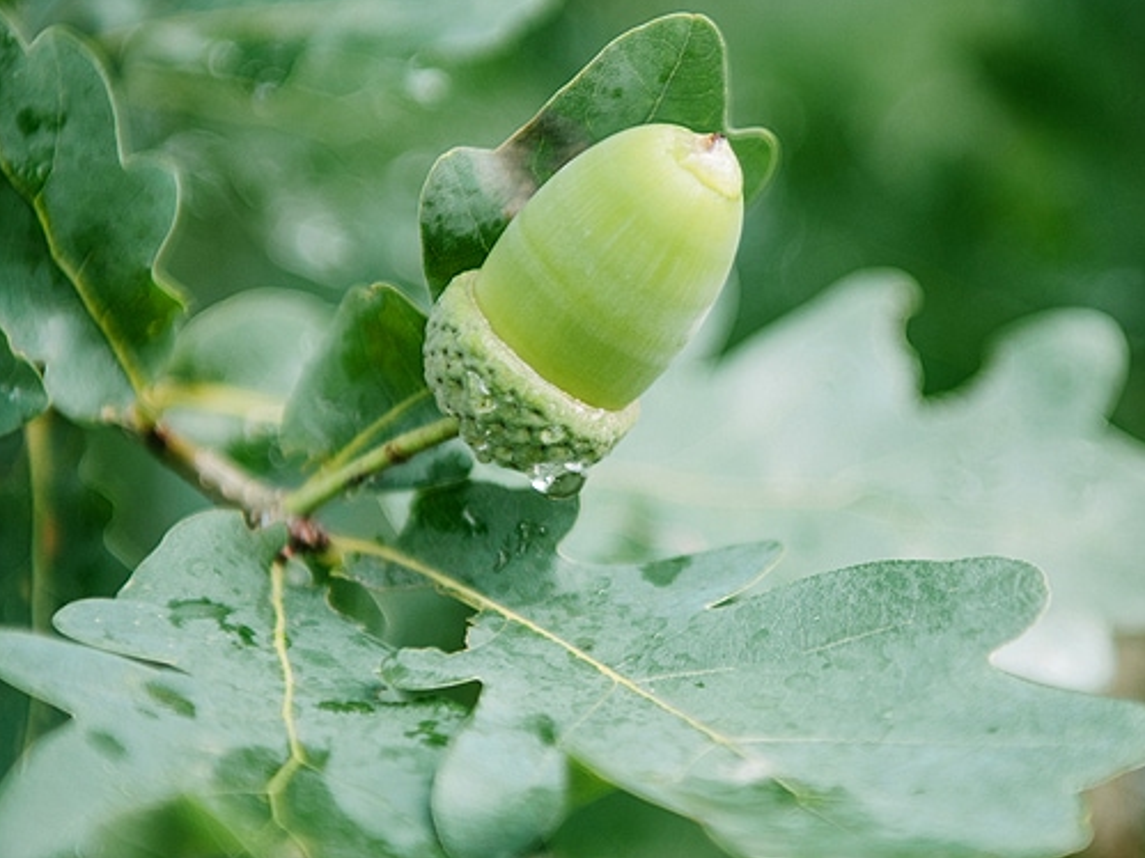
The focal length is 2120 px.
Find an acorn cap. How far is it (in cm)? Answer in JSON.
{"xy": [508, 393], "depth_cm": 13.7}
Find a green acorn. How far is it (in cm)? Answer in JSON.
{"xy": [586, 299], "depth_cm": 13.4}
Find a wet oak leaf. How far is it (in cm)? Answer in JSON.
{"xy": [781, 698], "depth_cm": 13.3}
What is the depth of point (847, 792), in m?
0.125
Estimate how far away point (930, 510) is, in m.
0.190
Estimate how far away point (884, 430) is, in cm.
19.7
